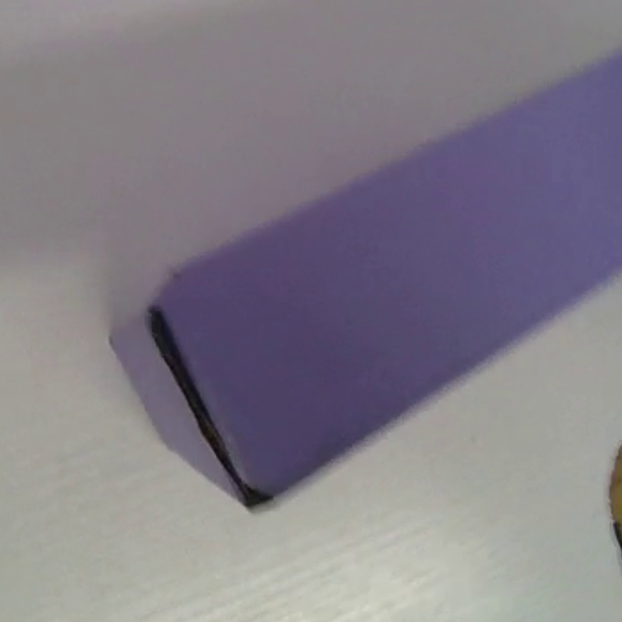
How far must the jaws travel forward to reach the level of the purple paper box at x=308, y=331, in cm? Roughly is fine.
4
